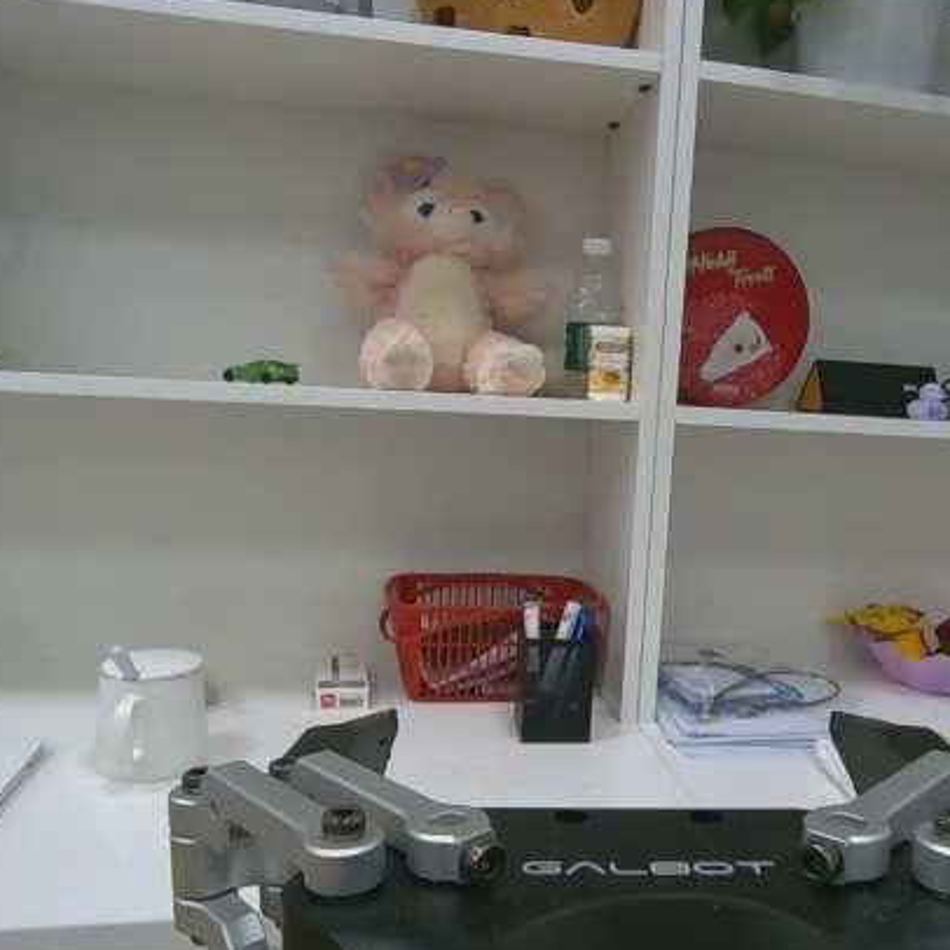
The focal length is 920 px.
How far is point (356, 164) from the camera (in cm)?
107.7
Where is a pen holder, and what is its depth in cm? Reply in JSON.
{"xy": [553, 710], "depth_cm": 91.8}
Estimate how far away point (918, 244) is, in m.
1.226
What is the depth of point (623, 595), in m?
0.992
